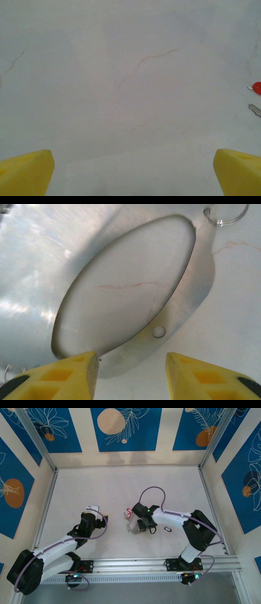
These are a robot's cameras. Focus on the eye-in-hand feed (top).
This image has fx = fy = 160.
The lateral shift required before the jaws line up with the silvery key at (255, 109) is 15.3 centimetres right.
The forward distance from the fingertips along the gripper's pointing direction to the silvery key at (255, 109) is 10.4 centimetres.
